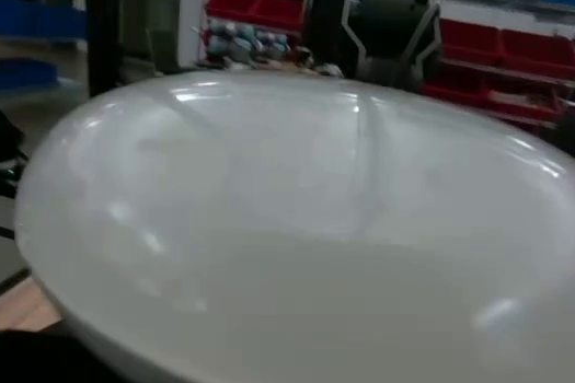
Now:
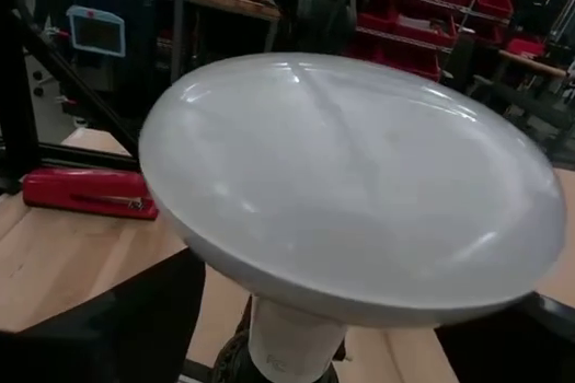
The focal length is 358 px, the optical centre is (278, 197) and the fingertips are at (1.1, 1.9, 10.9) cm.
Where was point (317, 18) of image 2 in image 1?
[376, 75]
